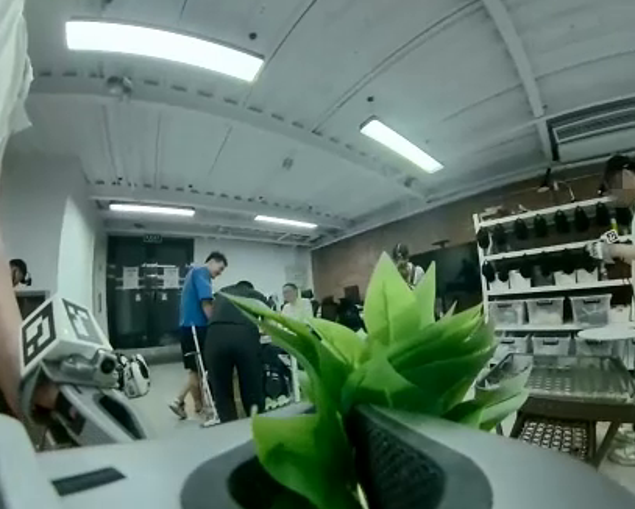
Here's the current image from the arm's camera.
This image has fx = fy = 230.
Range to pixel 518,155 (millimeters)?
Roughly 2595 millimeters.

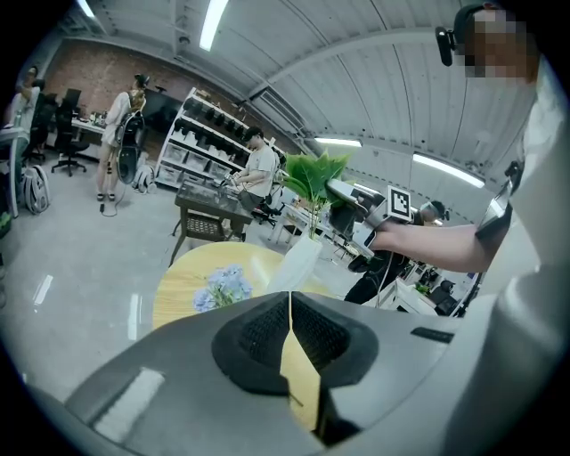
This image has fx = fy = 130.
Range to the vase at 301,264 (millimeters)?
Roughly 265 millimeters.

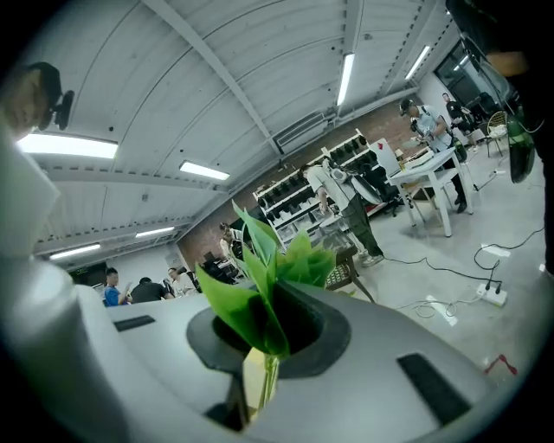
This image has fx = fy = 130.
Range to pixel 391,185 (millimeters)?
Roughly 2222 millimeters.

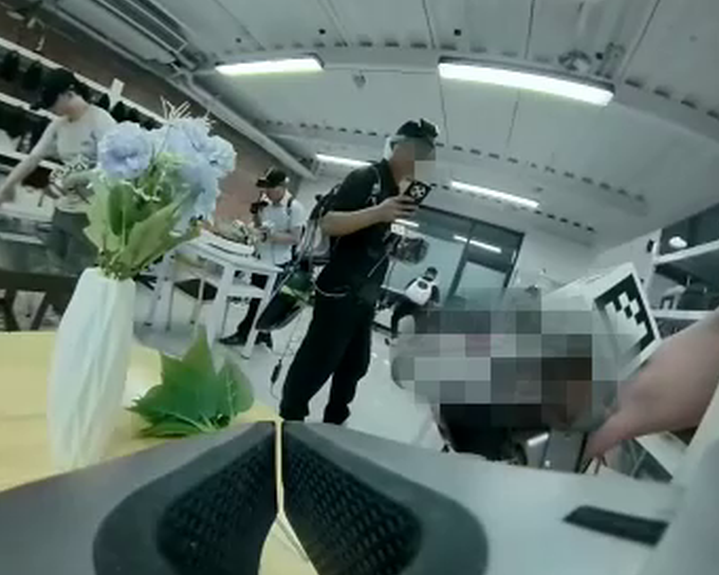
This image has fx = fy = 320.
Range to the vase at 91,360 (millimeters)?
Roughly 201 millimeters.

